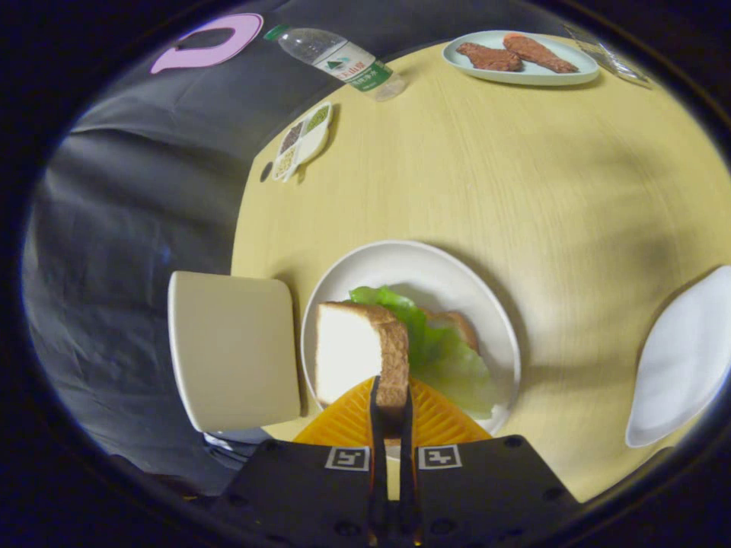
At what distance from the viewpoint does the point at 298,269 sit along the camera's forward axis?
0.34 m

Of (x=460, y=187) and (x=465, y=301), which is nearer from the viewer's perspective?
(x=465, y=301)

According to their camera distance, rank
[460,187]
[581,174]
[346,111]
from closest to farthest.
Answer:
[581,174] < [460,187] < [346,111]

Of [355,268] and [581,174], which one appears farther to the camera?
[355,268]

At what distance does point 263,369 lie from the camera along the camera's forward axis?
272 millimetres

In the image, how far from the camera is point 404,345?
0.12 metres

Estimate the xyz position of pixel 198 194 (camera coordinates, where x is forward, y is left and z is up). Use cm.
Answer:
(62.3, 53.7, 29.0)

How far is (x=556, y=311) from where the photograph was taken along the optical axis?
0.433 ft

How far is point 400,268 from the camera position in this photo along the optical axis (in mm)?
208

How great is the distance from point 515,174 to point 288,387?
37.2cm

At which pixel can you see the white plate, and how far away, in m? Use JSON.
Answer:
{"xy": [395, 262], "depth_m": 0.209}

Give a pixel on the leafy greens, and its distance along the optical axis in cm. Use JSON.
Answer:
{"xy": [433, 346], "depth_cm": 15.2}

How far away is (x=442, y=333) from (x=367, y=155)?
0.827 ft

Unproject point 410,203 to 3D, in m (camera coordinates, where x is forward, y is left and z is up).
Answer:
(0.226, -0.042, 0.077)

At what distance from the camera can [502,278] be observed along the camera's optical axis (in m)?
0.16

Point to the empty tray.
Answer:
[688,354]

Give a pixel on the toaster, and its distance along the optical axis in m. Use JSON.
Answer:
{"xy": [231, 350], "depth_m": 0.247}

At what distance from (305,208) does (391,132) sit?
0.17 meters

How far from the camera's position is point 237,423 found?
222 mm

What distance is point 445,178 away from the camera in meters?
0.20

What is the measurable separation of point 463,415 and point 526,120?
26.4 cm
